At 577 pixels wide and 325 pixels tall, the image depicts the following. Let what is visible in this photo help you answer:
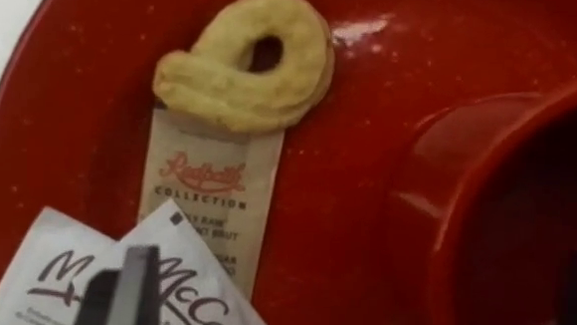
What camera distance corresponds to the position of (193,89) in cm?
21.9

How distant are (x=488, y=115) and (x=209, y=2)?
88 mm

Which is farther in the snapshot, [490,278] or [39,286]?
[490,278]

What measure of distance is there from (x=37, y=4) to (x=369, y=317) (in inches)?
5.93

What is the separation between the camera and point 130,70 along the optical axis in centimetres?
22.2

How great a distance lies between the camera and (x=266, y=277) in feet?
0.802

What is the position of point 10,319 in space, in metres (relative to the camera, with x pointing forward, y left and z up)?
(0.219, 0.087, -0.049)

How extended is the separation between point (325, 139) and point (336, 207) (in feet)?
0.076

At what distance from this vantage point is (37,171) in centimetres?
22.1

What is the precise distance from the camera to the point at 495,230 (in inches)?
9.66

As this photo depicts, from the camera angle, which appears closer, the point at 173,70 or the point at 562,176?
the point at 173,70

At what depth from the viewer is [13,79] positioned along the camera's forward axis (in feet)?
0.701

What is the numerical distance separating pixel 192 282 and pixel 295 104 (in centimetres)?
6.6

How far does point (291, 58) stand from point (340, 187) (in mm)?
47

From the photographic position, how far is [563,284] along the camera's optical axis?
166 mm

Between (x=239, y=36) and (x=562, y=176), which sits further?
(x=562, y=176)

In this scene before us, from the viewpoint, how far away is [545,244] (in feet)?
0.808

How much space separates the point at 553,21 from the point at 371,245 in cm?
8.9

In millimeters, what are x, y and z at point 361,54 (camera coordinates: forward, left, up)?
(237, -23, 34)

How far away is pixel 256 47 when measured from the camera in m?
0.228

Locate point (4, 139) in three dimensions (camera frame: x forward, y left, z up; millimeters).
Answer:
(217, 87, 7)
